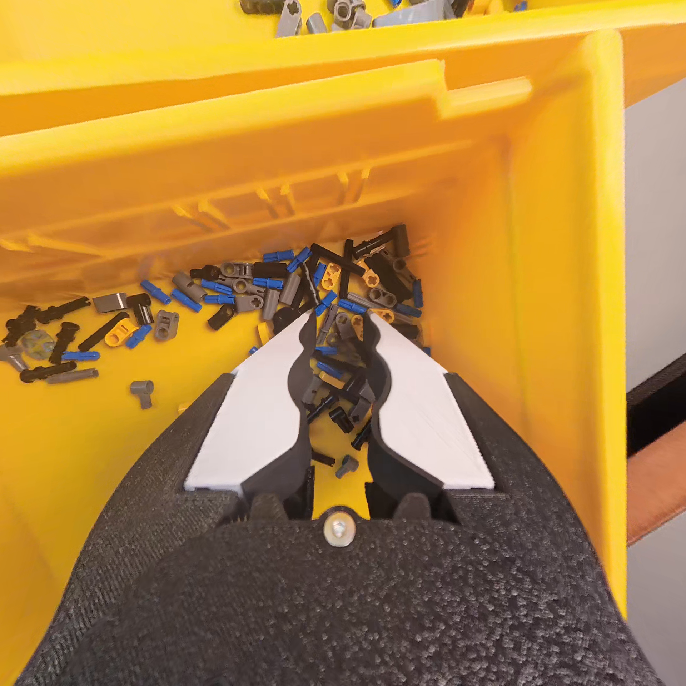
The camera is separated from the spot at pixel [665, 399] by 0.188 meters.
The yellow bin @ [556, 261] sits 0.075 meters from the camera.
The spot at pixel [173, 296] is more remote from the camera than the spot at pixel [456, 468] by 0.083 meters.
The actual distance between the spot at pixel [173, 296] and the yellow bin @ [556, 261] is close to 0.161 meters.
